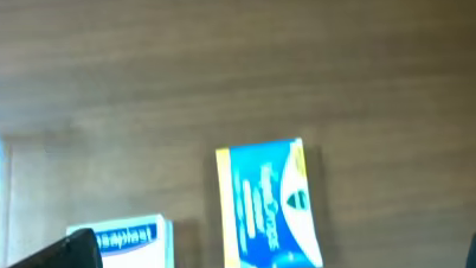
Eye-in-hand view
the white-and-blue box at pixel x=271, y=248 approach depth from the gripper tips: 17.1 cm.
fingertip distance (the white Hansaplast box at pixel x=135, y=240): 26.2 cm.
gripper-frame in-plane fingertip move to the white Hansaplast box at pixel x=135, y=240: Left by 13.0 cm, then down by 15.5 cm.
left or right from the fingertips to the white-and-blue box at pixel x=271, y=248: Left.
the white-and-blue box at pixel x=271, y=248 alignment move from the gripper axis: Left by 1.9 cm, then down by 16.7 cm.
